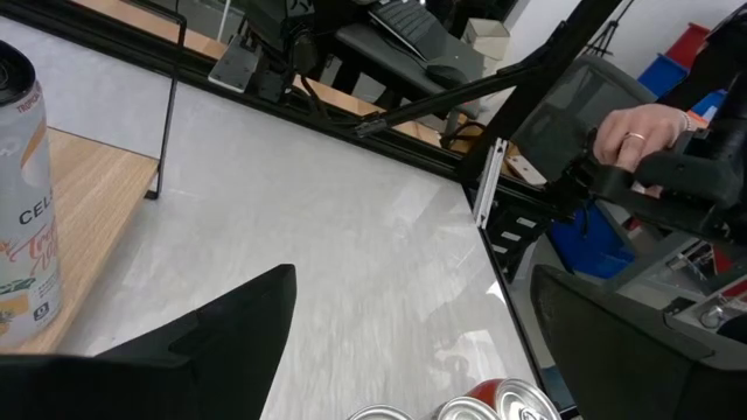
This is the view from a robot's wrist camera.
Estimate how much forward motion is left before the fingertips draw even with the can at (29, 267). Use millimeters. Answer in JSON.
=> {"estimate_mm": 60}
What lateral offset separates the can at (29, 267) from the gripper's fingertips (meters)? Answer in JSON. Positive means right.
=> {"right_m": -0.17}
